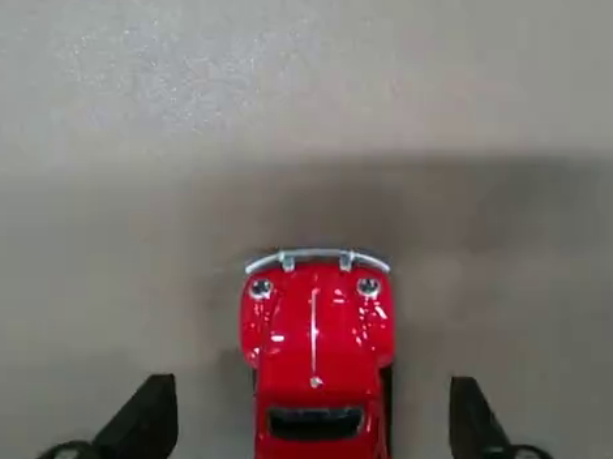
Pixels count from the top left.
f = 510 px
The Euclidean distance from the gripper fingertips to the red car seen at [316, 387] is 23 millimetres.
